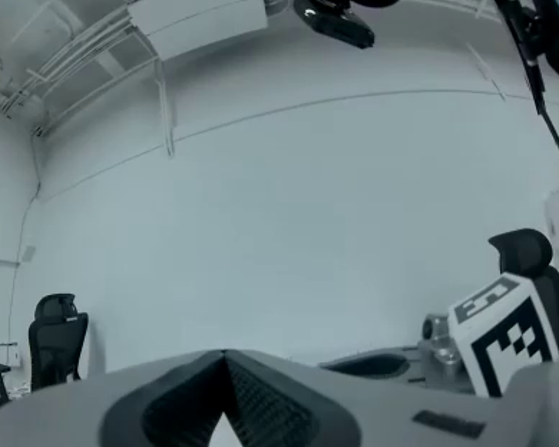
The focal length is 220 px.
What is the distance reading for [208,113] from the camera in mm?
1330

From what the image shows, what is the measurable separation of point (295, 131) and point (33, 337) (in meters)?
1.769

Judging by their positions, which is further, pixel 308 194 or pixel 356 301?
pixel 308 194

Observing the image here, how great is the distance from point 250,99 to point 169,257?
3.692 ft

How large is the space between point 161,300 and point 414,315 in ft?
4.286

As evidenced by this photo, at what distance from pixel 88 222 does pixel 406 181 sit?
2.054 m

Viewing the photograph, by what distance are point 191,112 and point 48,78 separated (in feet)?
4.785

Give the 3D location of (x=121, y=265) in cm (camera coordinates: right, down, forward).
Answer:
(-96.7, 25.3, 107.8)

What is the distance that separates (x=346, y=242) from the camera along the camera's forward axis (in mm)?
1059

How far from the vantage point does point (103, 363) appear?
905mm

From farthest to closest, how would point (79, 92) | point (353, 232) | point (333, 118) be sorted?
point (79, 92)
point (333, 118)
point (353, 232)

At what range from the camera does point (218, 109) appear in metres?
1.332

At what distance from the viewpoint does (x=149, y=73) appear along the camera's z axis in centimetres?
149.3

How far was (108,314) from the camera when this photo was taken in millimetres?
994

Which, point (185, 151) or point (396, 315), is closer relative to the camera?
point (396, 315)

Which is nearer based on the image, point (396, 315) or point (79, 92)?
point (396, 315)

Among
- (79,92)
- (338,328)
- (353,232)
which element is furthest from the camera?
(79,92)

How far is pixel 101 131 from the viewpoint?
140.7cm

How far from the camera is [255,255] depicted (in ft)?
3.486

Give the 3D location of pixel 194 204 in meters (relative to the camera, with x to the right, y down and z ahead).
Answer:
(-0.475, -0.117, 1.155)

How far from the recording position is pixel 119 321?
983 millimetres

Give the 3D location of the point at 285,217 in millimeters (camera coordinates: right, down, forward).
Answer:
(33, -33, 1108)

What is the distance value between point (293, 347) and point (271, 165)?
939mm
